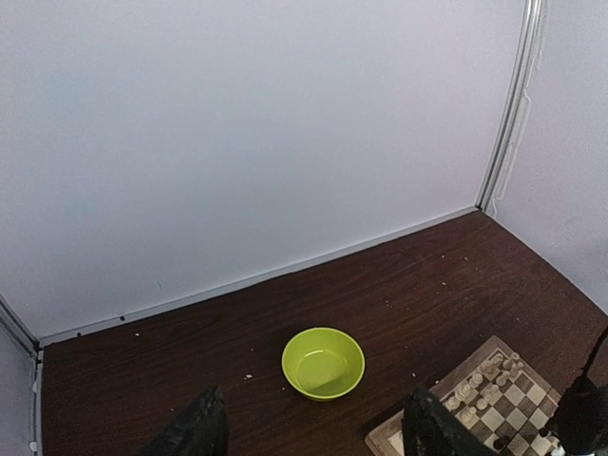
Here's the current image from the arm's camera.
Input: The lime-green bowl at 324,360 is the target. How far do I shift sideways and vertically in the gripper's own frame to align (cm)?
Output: Right by 1.3 cm / down by 26.8 cm
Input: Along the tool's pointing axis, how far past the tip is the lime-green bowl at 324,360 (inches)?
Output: 10.8 in
